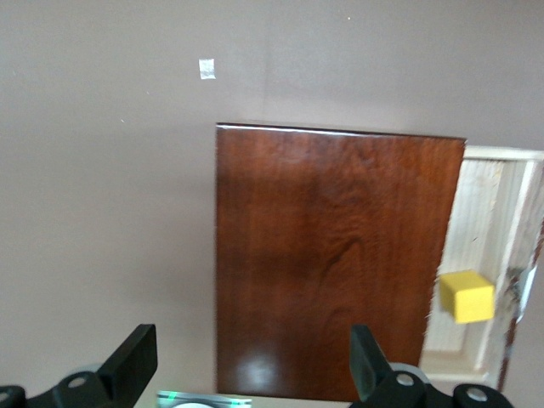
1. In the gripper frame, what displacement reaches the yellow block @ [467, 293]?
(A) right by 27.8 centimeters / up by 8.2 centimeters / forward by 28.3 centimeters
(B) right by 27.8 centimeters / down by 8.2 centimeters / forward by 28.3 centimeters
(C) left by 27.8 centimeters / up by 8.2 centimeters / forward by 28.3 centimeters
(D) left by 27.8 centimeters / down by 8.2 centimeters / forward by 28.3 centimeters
B
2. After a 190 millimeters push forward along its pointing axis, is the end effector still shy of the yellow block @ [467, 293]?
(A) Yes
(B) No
A
